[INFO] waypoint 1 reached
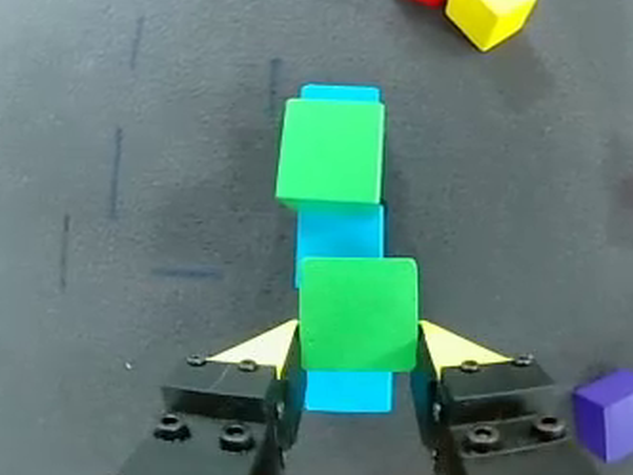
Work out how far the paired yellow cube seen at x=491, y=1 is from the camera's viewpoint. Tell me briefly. About 13.9 cm from the camera.
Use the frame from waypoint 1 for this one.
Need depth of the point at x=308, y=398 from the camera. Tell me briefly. It's roughly 13.4 cm from the lens.
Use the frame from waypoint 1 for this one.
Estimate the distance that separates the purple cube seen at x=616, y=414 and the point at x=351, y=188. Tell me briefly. About 14.2 cm.
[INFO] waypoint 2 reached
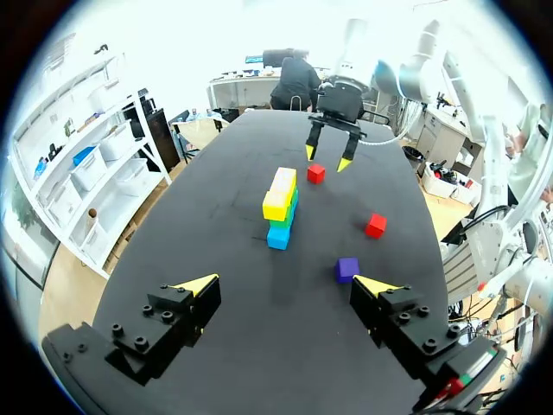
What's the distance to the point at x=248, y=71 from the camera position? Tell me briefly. Somewhere near 212.1 cm.
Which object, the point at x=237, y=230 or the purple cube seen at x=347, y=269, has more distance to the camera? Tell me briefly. The point at x=237, y=230 is further away.
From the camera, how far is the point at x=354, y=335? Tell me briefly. The point at x=354, y=335 sits about 20.4 cm away.
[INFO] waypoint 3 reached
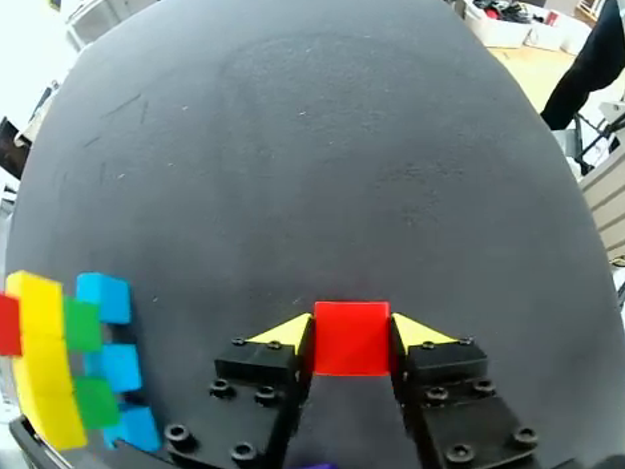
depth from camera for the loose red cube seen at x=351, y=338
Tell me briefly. It's about 10.6 cm away.
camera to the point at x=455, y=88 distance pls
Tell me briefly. That's 17.5 cm.
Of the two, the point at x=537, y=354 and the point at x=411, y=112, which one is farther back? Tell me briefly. The point at x=411, y=112 is more distant.
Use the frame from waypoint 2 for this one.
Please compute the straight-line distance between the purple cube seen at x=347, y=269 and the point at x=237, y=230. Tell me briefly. My estimate is 20.6 cm.
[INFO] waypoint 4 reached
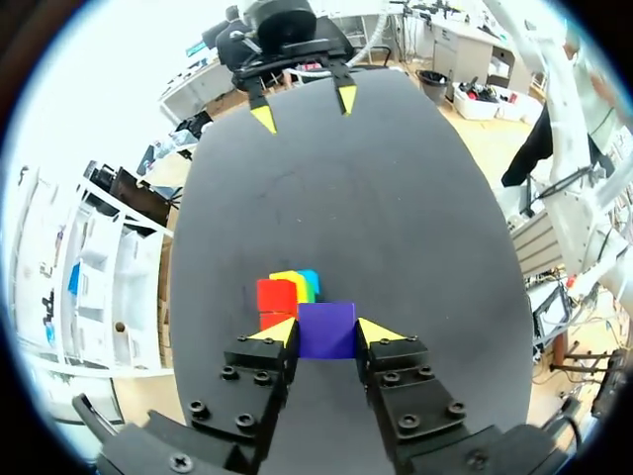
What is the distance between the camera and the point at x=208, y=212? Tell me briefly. Approximately 40.3 cm.
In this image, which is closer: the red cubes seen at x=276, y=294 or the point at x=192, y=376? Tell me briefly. The closer one is the red cubes seen at x=276, y=294.
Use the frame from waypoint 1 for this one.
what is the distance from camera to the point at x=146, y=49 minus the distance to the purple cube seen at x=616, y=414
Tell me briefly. About 7.3 cm further away.
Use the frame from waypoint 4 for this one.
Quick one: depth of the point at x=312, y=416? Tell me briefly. 22.9 cm from the camera.
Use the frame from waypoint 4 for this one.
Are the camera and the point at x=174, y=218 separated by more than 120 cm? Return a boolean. true
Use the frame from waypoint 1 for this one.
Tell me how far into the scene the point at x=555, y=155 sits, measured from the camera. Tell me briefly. Somewhere near 16.0 cm.
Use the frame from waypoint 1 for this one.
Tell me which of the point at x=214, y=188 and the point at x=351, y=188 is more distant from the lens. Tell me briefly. The point at x=214, y=188 is the more distant one.
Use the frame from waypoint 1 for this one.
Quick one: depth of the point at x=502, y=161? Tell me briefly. Close to 16.3 cm.
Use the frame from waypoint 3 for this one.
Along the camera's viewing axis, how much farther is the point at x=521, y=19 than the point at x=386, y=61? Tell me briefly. Something like 74.2 cm.
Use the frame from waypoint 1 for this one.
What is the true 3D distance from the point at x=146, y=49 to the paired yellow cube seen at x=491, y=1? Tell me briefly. Around 18.0 cm, point to point.
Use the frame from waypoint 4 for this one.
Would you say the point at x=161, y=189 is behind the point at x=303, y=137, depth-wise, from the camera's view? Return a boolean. true
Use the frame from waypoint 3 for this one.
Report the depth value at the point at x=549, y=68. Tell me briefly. The camera is 102.9 cm from the point at x=549, y=68.
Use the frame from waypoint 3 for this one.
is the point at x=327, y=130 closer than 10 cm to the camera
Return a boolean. false
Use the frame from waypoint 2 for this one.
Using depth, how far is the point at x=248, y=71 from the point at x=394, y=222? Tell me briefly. Just about 290.0 cm.
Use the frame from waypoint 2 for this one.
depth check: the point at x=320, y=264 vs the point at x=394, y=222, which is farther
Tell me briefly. The more distant is the point at x=394, y=222.
